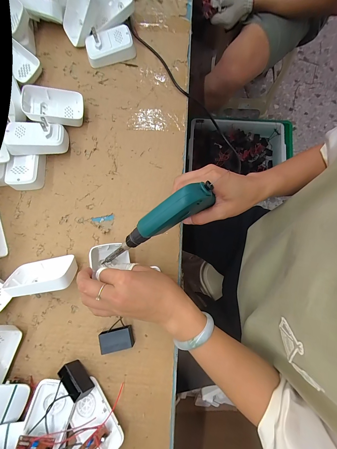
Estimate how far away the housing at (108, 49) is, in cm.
40.4
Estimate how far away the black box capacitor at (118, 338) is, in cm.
32.0
